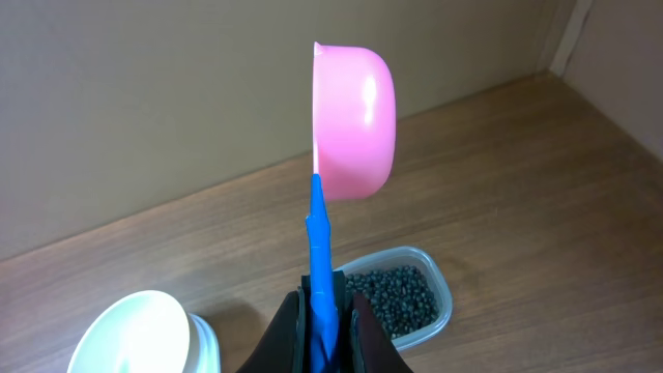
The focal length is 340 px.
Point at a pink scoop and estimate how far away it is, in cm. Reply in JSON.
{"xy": [353, 86], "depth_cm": 13.7}
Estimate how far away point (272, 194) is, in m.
0.651
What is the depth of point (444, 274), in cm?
49.6
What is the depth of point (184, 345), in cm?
40.9
